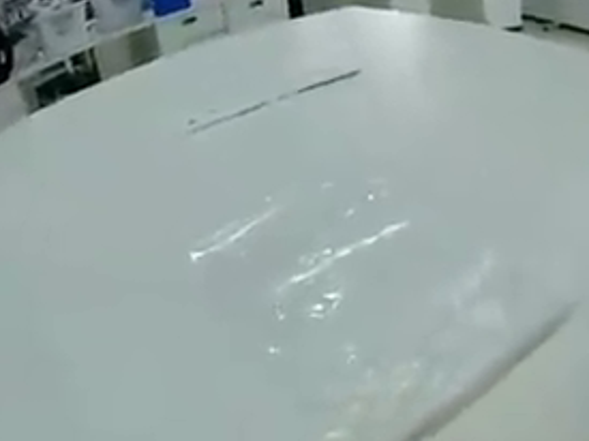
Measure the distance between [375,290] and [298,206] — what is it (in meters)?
0.120

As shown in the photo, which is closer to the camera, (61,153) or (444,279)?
(444,279)

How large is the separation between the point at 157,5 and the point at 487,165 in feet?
7.502

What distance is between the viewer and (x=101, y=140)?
0.627 meters

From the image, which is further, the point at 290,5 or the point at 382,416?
the point at 290,5

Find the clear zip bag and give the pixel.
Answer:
(358, 305)

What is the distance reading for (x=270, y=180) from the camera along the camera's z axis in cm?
42.0

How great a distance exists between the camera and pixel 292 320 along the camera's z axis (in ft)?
0.898

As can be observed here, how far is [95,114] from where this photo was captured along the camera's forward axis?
759 millimetres

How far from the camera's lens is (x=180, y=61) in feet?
3.177

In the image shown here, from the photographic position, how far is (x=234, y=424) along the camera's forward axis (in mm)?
219

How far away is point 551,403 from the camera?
187 millimetres

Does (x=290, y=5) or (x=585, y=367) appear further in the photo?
(x=290, y=5)

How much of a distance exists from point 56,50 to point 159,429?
220.4 centimetres

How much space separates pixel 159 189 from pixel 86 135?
0.312m

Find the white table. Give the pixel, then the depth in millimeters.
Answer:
(35, 305), 338 millimeters

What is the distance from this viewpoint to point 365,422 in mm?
205

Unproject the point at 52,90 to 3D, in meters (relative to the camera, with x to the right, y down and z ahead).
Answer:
(-2.140, -1.119, 3.397)

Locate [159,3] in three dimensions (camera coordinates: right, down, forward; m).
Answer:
(-0.775, -1.141, 2.151)
